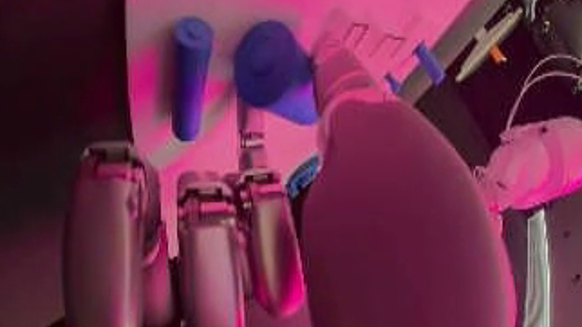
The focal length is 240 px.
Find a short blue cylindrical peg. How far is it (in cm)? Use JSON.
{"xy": [190, 76], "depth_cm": 8.3}
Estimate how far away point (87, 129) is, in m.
0.084
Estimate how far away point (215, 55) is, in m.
0.105
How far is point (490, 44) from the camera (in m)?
1.152
